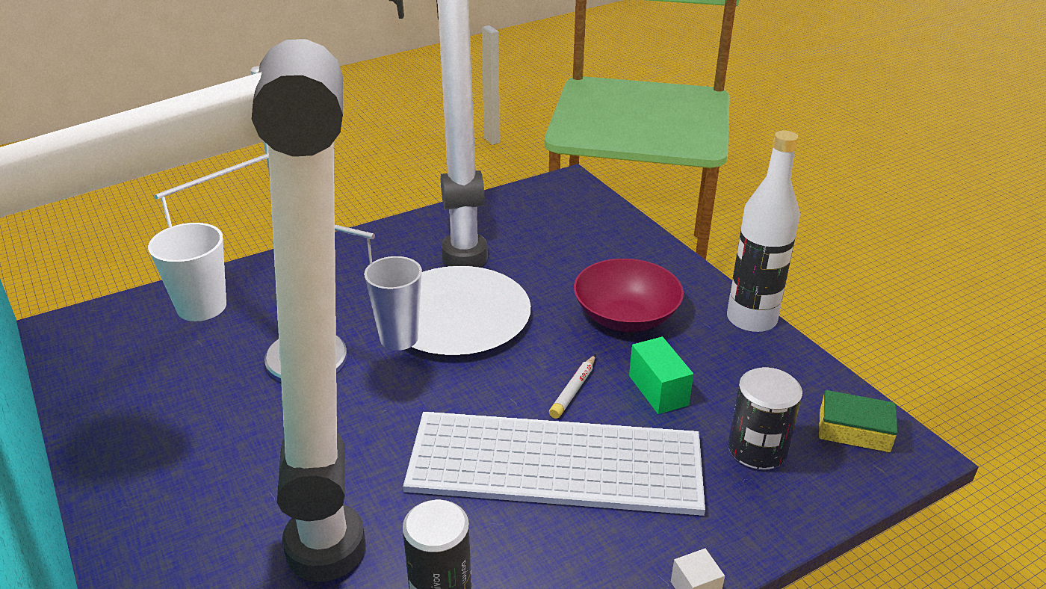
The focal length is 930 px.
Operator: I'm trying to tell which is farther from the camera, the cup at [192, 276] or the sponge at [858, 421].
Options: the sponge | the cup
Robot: the sponge
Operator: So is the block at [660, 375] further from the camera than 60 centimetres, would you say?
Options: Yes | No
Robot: Yes
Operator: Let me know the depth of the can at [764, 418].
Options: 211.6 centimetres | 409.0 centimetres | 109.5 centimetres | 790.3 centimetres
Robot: 109.5 centimetres
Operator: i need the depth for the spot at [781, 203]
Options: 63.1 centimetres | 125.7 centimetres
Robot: 125.7 centimetres
